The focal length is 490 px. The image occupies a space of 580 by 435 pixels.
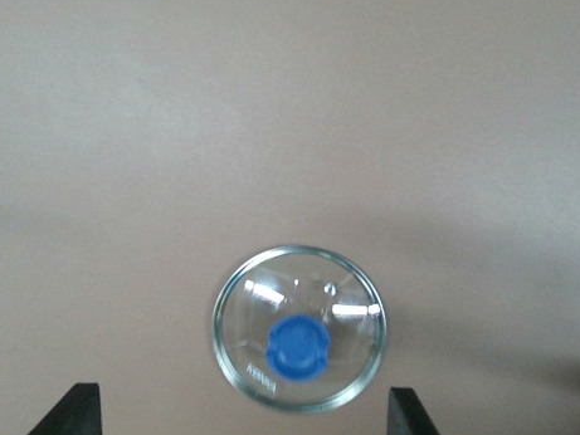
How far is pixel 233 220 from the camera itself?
47.7cm

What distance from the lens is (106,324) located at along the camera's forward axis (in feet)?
1.599

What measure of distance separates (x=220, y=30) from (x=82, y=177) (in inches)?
7.71

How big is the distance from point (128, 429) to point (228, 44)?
1.319 feet

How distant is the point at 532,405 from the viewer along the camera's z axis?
492 mm

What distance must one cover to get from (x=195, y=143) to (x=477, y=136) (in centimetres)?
26.9

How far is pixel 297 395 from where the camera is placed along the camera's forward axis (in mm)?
492

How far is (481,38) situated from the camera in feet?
1.515

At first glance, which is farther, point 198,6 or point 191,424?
point 191,424

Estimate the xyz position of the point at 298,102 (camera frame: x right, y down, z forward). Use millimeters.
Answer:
(8, -109, 468)

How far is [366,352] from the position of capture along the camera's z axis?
487mm

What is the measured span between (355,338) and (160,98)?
0.994ft

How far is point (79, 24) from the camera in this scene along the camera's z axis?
1.515 ft

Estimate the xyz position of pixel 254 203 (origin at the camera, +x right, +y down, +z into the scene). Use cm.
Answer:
(-3.4, -1.4, 47.6)

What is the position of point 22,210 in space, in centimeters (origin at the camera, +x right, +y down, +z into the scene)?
(-26.8, -0.7, 47.8)

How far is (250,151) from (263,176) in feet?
0.089

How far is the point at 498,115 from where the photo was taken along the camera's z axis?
0.468 metres

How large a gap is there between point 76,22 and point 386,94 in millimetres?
304

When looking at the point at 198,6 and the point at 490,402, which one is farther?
the point at 490,402

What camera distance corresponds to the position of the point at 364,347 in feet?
1.598
